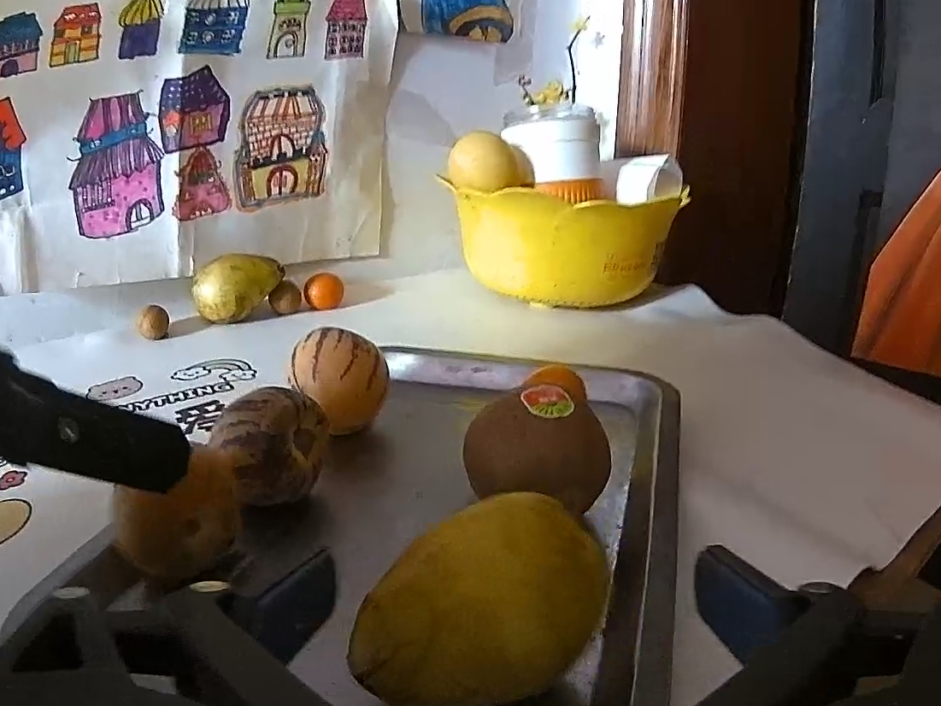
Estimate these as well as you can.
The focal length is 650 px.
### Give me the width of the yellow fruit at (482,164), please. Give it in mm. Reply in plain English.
The yellow fruit at (482,164) has a width of 55 mm.

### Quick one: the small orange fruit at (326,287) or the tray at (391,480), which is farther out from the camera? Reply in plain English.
Looking at the tray at (391,480) and the small orange fruit at (326,287), the one further back is the small orange fruit.

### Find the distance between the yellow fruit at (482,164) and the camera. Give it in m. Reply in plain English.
The depth of the yellow fruit at (482,164) is 0.457 m.

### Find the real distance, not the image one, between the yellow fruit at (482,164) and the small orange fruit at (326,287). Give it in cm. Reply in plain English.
Measured in 3D, the distance from the yellow fruit at (482,164) to the small orange fruit at (326,287) is 15.8 cm.

